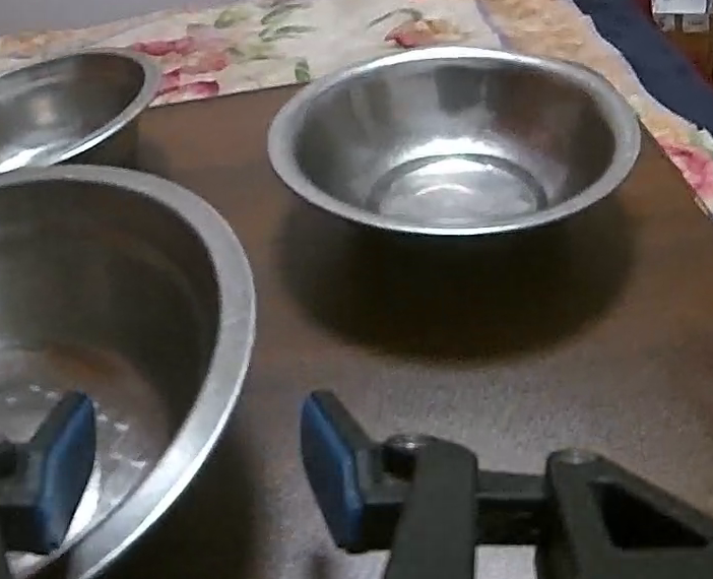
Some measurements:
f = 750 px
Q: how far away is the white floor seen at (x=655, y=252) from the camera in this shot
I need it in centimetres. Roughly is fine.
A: White floor not found.
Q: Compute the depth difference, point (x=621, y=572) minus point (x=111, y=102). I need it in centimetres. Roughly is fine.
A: -27 centimeters.
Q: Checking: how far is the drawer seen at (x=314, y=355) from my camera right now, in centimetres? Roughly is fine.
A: Drawer not found.
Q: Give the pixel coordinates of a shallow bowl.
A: (x=453, y=146)
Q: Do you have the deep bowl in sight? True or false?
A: True.
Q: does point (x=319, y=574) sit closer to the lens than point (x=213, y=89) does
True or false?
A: True.
